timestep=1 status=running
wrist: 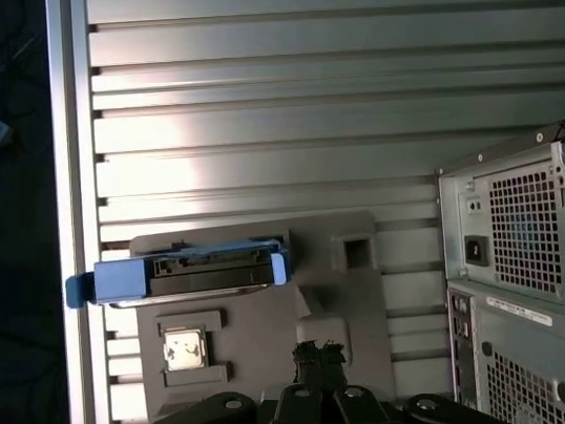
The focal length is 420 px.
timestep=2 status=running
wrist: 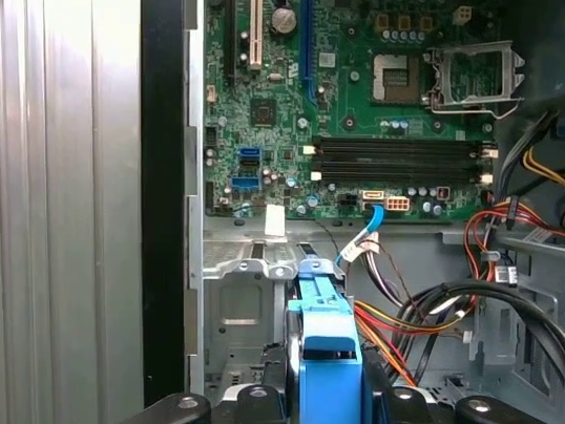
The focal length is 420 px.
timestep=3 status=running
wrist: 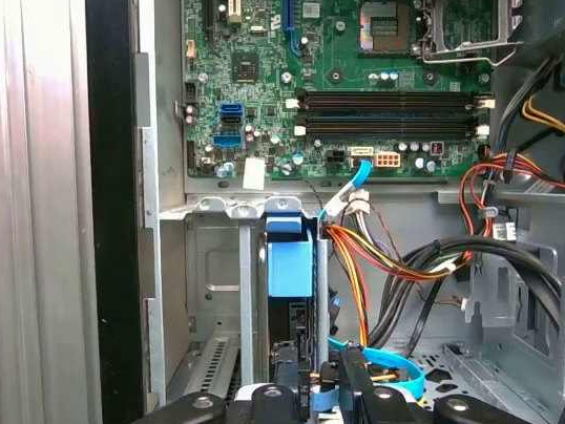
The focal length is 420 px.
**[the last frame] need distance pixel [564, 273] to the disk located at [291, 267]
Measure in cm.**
17.4 cm.

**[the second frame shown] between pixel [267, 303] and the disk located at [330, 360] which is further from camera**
Pixel [267, 303].

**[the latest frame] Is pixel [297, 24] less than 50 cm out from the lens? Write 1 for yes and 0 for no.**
1

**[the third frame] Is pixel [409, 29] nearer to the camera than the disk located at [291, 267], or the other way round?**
The disk located at [291, 267].

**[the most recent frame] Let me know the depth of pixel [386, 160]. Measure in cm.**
32.9 cm.

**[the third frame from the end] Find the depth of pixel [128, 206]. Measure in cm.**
37.5 cm.

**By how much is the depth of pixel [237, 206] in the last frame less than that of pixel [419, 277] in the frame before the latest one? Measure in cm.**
17.2 cm.

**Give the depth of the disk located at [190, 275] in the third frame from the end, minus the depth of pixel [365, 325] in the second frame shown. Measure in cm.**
-8.7 cm.

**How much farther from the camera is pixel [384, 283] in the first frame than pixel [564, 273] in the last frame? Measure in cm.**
12.7 cm.

